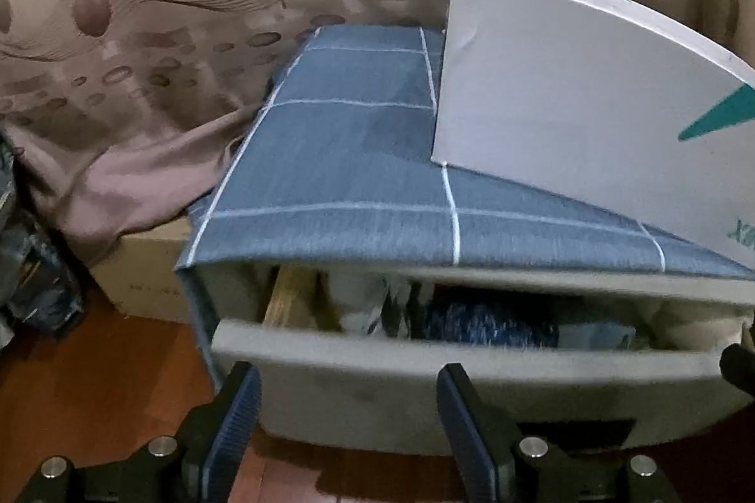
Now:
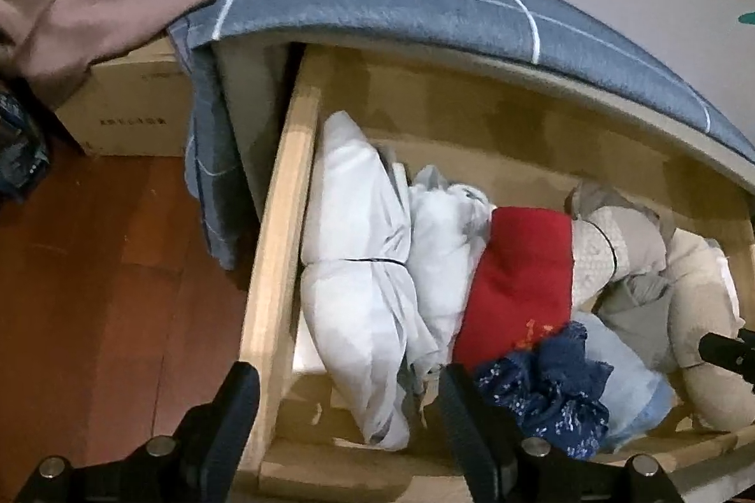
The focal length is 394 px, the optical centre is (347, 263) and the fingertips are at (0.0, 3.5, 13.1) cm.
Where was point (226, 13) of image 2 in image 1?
[198, 240]
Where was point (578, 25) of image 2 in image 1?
[512, 205]
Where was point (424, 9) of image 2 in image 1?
[350, 232]
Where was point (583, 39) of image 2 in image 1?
[510, 223]
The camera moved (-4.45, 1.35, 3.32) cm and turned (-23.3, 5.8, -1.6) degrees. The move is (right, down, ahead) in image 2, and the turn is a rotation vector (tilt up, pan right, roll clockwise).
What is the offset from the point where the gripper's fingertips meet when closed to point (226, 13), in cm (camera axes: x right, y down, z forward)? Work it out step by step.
Match in image 1: (198, 240)
Lens distortion: too large to triangulate
Depth by eye ≈ 12.9 cm
Right of the camera ≈ -4.9 cm
Down from the camera ≈ -10.0 cm
Offset = (right, down, depth) − fingertips = (-4.9, -10.0, 12.9) − (0.0, 3.5, 13.1) = (-4.9, -13.5, -0.2) cm
Would the fingertips close on that exact spot? no
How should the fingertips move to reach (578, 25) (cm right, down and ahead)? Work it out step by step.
Match in image 1: (512, 205)
Lens distortion: too large to triangulate
Depth by eye ≈ 14.5 cm
Right of the camera ≈ 11.6 cm
Down from the camera ≈ -12.0 cm
Offset = (right, down, depth) − fingertips = (11.6, -12.0, 14.5) − (0.0, 3.5, 13.1) = (11.6, -15.5, 1.4) cm
Would the fingertips close on that exact spot? no
